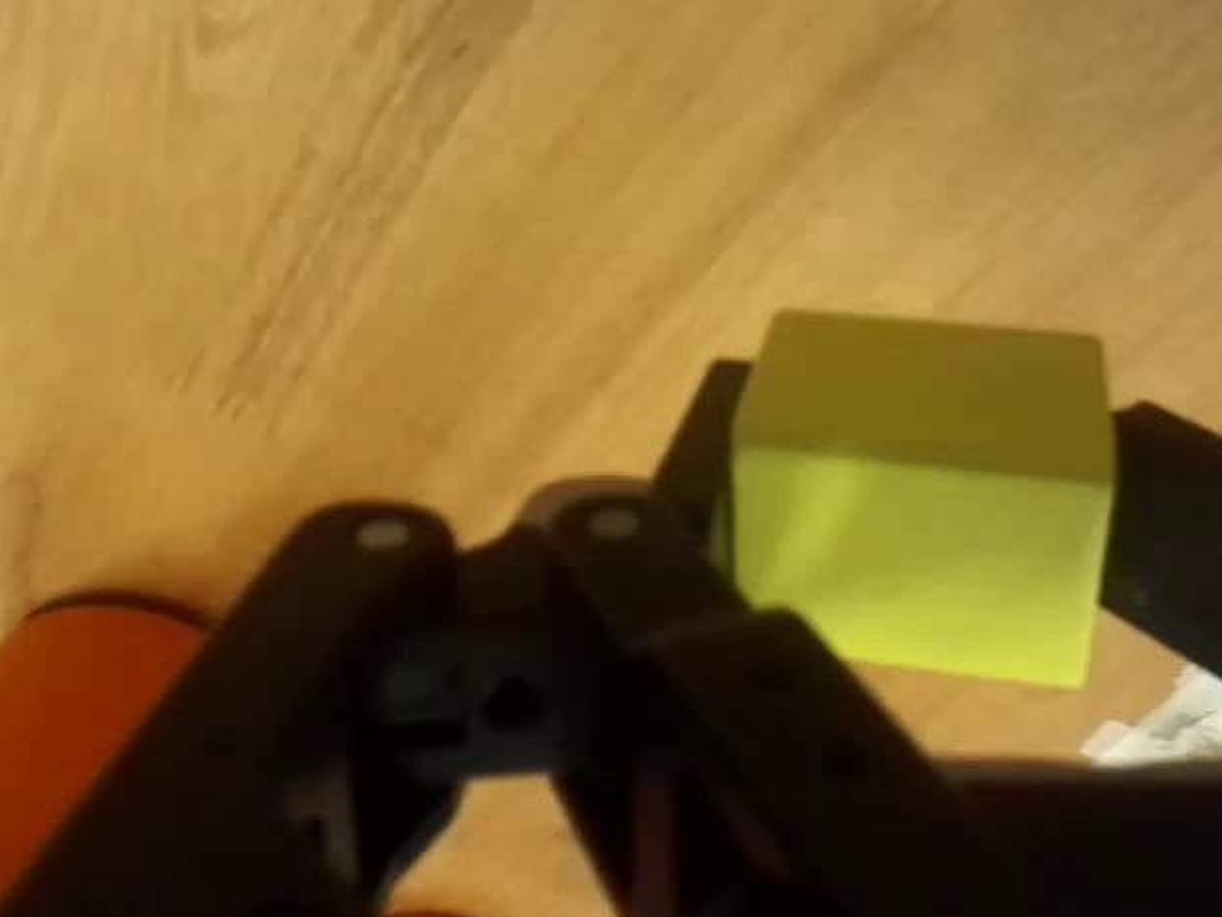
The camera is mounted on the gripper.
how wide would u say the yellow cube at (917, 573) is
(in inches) Approx. 1.4 inches.
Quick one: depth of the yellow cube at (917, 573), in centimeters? Approx. 13.6 centimeters.
